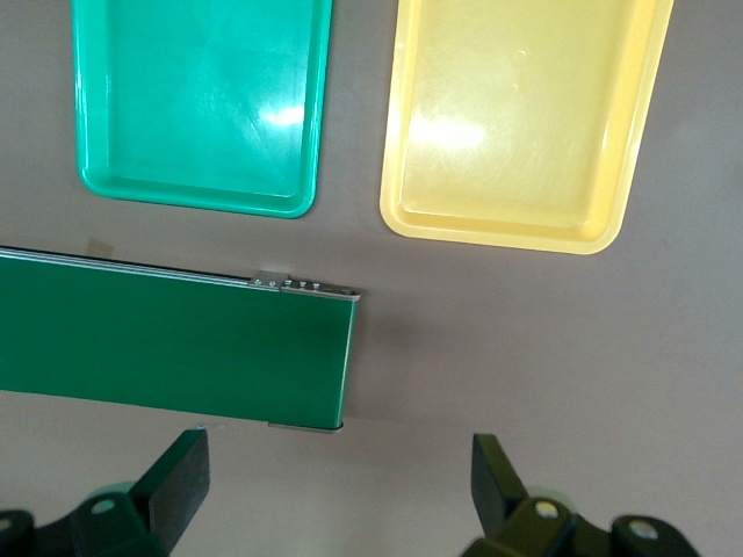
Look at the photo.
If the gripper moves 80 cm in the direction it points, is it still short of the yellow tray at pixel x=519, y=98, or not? No
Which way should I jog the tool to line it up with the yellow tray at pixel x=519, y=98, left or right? Right
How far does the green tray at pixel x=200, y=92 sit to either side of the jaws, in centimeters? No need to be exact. Left 17 cm
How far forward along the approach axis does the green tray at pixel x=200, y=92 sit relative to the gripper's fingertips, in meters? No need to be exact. Approx. 0.34 m
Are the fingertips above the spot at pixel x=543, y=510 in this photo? Yes
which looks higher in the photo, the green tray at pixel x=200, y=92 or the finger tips The green tray at pixel x=200, y=92
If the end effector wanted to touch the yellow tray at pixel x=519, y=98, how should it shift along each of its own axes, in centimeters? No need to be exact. Right 17 cm; up 22 cm; forward 34 cm
